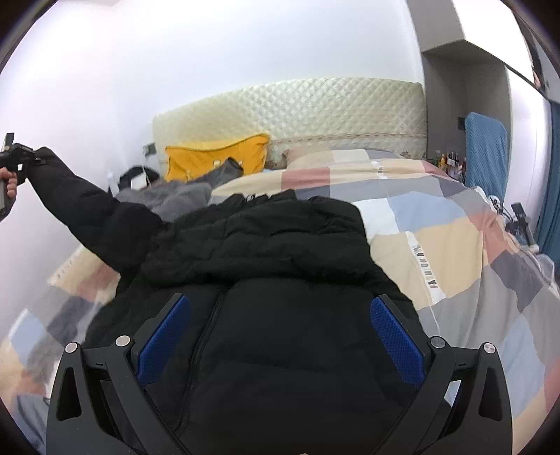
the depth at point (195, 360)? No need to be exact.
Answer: 187 mm
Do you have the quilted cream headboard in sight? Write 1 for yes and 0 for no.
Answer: 1
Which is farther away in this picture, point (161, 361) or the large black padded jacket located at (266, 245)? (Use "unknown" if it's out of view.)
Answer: the large black padded jacket located at (266, 245)
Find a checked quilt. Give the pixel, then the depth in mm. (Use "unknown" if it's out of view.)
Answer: (455, 245), 377 mm
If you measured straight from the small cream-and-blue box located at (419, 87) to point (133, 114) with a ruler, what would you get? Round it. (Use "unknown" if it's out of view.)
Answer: unknown
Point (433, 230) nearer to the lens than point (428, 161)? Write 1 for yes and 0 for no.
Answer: 1
